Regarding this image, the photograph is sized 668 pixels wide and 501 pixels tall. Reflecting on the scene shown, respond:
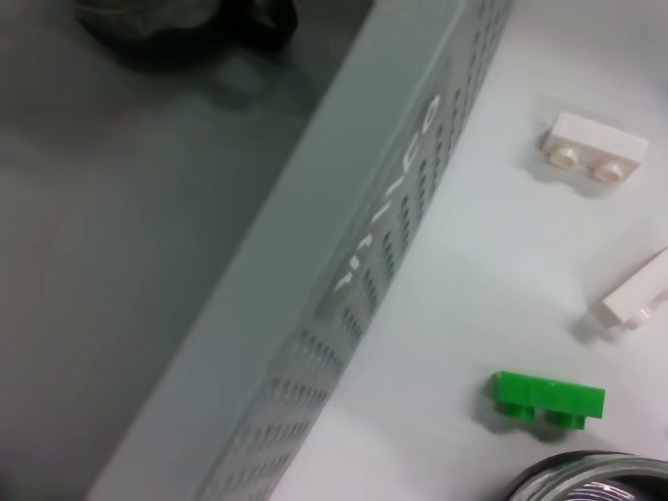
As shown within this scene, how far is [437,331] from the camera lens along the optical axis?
0.741ft

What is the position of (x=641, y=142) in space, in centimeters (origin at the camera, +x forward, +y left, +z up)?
(21.9, -10.7, 3.8)

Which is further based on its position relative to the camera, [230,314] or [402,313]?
[402,313]

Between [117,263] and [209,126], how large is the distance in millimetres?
64

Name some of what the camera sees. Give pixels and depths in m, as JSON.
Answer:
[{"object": "bin wall", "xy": [344, 272], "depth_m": 0.124}, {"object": "green block", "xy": [548, 397], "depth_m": 0.202}]

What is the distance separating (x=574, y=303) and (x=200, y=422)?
0.602ft

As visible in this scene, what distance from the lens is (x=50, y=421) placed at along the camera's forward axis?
230 millimetres

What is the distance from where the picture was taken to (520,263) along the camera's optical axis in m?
0.228

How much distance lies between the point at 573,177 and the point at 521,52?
54 millimetres

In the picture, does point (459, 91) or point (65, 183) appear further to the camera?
point (65, 183)

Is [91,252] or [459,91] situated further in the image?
[91,252]

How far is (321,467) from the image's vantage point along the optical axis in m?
0.219

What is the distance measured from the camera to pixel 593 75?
0.795 ft

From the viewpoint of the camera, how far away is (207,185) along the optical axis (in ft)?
0.807

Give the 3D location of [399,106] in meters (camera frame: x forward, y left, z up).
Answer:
(0.075, -0.008, 0.017)

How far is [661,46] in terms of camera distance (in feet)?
0.794

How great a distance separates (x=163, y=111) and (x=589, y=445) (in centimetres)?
19.9

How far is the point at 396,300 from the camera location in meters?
0.230
